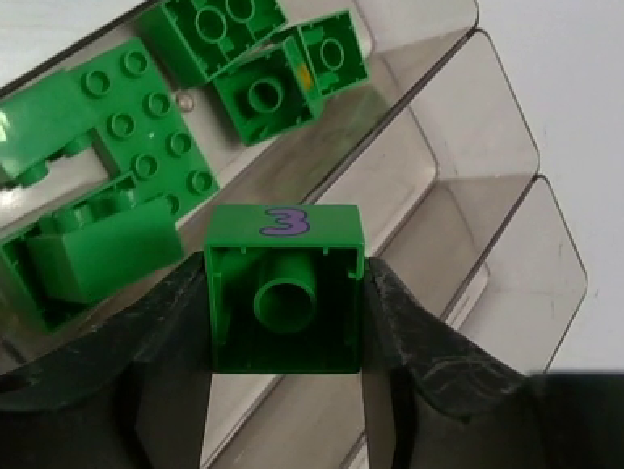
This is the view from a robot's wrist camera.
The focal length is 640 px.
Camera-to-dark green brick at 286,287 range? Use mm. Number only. 139
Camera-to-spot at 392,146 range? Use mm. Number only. 324
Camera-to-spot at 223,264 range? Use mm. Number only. 136
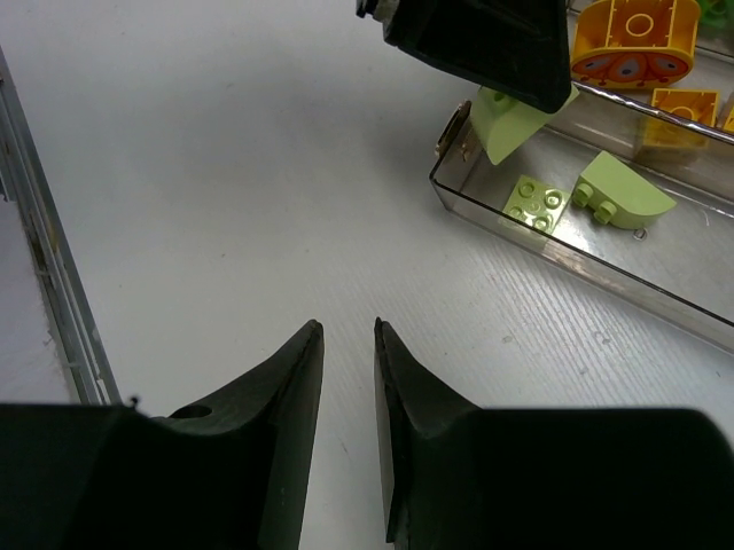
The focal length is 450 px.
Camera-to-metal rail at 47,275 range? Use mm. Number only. 406
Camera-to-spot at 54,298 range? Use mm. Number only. 400
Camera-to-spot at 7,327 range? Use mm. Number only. 400
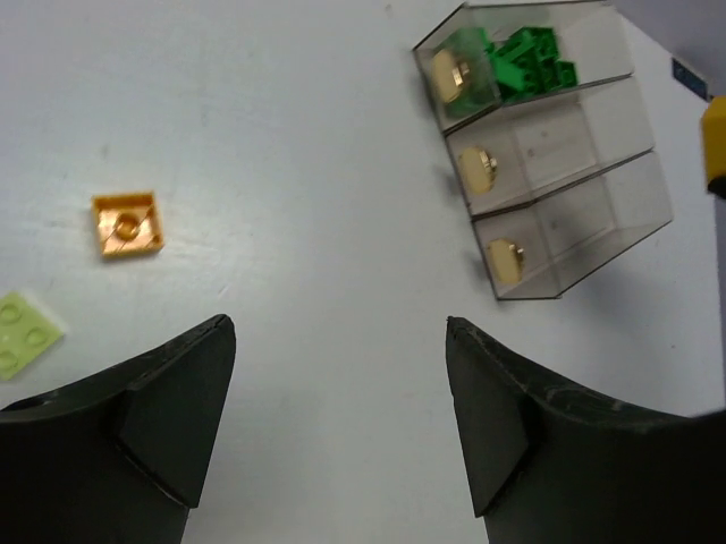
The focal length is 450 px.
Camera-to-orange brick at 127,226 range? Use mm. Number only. 246
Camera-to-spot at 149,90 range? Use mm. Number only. 274
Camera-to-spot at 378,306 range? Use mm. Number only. 342
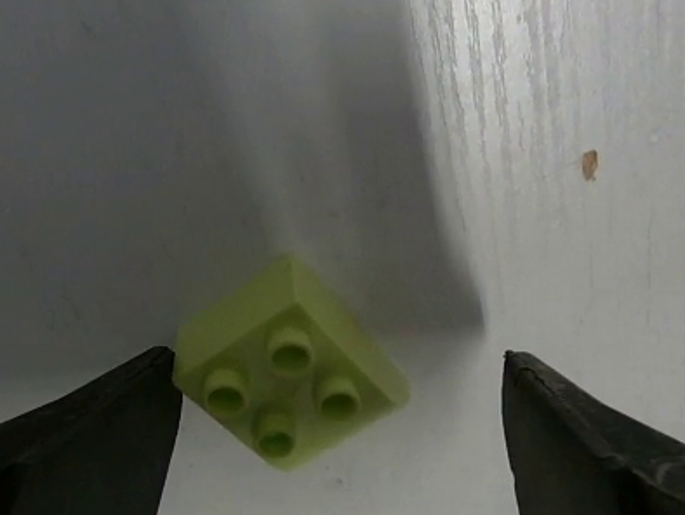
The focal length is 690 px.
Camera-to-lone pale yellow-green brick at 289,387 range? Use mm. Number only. 136
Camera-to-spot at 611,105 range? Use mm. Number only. 136
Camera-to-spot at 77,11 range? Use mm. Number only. 117
